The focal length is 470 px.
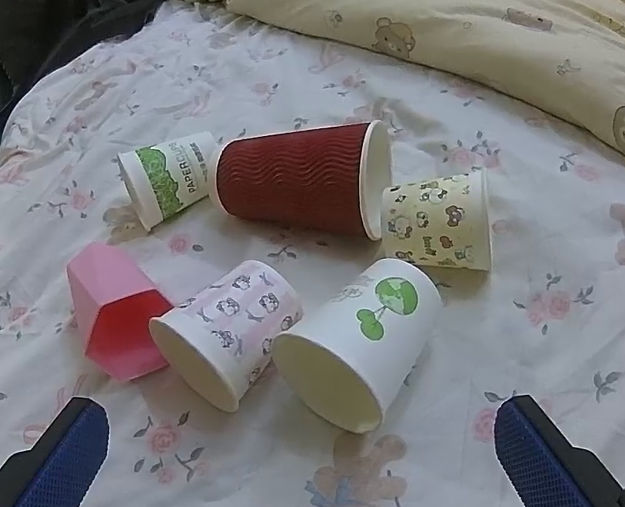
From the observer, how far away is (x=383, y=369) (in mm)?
218

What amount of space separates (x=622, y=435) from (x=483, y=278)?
0.141 meters

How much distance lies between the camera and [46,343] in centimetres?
31.9

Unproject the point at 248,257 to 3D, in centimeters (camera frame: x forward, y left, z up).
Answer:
(35.1, 4.8, -0.3)

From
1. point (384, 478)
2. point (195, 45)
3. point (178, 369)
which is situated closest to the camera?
point (384, 478)

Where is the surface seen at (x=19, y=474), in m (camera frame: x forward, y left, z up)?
(0.072, 0.057, -0.043)

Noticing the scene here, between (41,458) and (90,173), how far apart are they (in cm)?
43.3

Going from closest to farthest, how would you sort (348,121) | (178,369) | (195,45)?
(178,369) < (348,121) < (195,45)

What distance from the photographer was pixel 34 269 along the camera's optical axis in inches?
14.69

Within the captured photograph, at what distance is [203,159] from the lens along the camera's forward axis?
1.247 feet

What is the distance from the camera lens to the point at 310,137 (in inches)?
12.88

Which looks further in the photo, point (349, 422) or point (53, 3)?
point (53, 3)

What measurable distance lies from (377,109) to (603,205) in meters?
0.239

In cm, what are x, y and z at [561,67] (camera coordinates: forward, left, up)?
(35.7, -22.2, 16.6)

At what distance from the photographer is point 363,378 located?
0.207 meters

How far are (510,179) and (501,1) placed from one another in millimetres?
247

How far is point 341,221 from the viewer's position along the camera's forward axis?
0.320m

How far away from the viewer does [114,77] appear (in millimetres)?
599

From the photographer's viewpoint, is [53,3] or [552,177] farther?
[53,3]

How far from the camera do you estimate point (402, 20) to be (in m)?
0.472

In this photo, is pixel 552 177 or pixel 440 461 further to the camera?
pixel 552 177

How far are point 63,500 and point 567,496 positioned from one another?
101mm

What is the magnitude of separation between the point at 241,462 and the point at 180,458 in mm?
39
